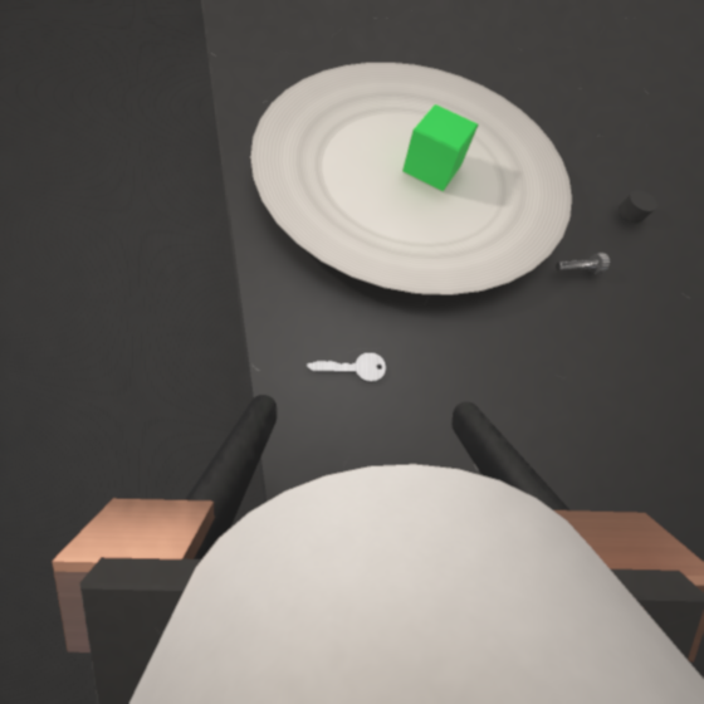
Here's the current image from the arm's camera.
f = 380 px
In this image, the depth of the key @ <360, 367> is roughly 23 cm.
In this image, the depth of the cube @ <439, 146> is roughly 27 cm.
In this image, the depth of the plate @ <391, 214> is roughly 28 cm.
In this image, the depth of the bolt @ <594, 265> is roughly 28 cm.
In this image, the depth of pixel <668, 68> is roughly 42 cm.
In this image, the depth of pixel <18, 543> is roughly 93 cm.
